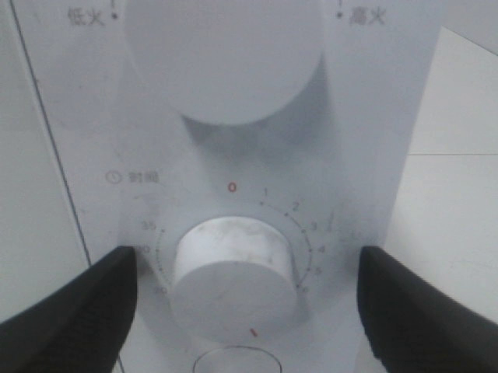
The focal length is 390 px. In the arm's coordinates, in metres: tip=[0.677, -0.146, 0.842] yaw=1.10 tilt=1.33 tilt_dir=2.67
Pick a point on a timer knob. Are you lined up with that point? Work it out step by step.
Timer knob: at (234, 268)
Where the gripper would land, going straight down: (249, 272)
Offset right in the picture ≈ -0.004 m
Offset up in the picture ≈ -0.011 m
Picture right, in the arm's axes = (cos(yaw), sin(yaw)) = (cos(1.10), sin(1.10)) = (0.454, 0.891)
Picture up, in the arm's axes = (-sin(yaw), cos(yaw)) = (-0.891, 0.454)
Move = offset right × picture right + offset up × picture up = -0.004 × (0.454, 0.891) + (-0.011) × (-0.891, 0.454) = (0.008, -0.009) m
Goal = tip + move = (0.677, -0.146) + (0.008, -0.009) = (0.685, -0.155) m
Length of the move = √(0.008² + (-0.009)²) = 0.012 m
Lined up (within 0.02 m)? 0.012 < 0.02, so yes
